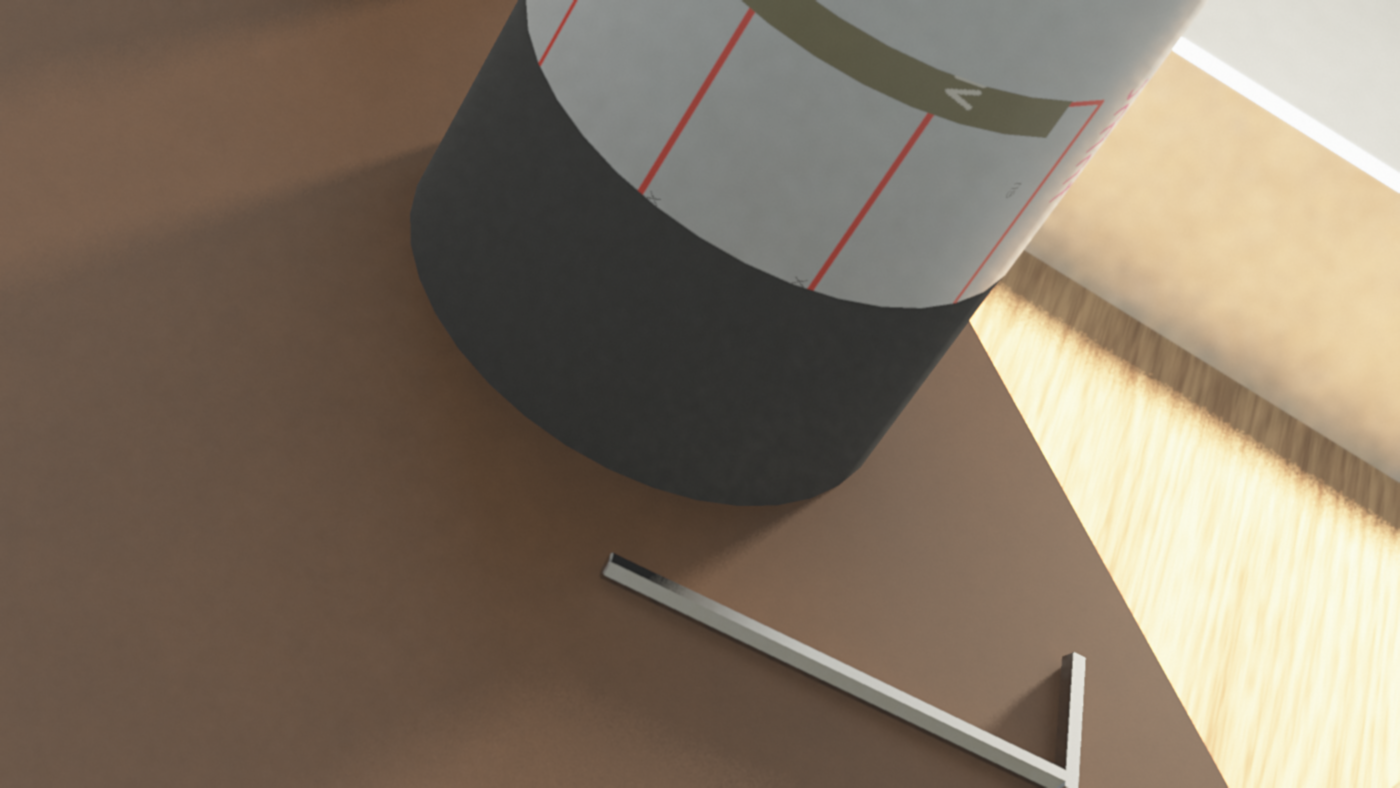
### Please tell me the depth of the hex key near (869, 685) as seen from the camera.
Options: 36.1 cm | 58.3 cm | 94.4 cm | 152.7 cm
36.1 cm

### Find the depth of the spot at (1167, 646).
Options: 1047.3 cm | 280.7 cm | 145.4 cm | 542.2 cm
145.4 cm

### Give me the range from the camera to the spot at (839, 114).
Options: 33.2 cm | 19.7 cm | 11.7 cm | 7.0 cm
33.2 cm

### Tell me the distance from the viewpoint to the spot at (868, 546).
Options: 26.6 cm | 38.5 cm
38.5 cm

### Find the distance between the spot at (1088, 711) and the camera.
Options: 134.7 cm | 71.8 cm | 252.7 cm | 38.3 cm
38.3 cm

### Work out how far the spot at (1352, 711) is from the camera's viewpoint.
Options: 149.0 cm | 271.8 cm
149.0 cm

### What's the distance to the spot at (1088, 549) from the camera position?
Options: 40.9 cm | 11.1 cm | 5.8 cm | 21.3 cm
40.9 cm

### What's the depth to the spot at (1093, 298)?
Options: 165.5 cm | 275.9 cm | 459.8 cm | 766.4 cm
165.5 cm

